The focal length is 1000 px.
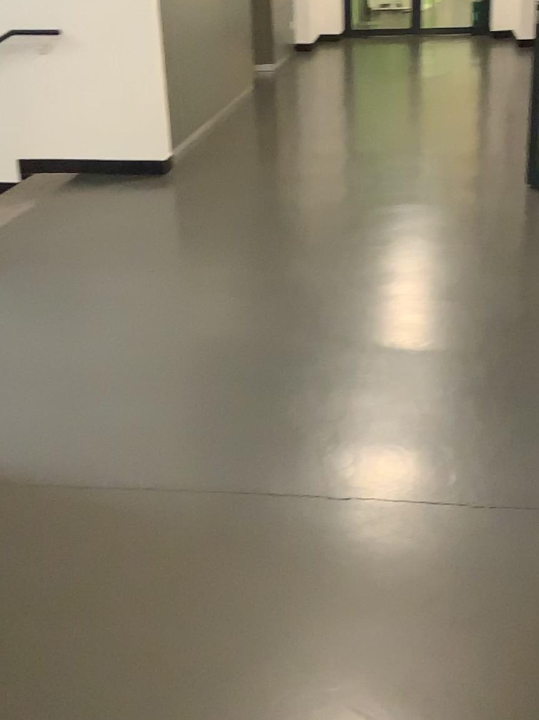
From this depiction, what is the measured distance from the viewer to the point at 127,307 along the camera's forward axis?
4157mm

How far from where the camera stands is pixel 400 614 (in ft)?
7.64

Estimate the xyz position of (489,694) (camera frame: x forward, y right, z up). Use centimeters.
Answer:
(208, 45, -67)

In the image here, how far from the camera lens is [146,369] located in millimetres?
3595

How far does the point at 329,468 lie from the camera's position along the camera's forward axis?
2918mm

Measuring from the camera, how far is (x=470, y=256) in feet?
14.9

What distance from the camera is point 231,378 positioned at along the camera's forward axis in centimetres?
349

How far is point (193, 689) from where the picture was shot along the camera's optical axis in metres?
2.15

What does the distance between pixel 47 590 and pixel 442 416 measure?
1.33 m

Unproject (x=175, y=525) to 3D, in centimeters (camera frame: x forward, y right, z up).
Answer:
(270, -25, -43)

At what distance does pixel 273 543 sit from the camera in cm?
260

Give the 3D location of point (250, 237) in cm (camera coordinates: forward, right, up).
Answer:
(495, -10, 61)

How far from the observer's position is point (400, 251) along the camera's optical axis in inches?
183
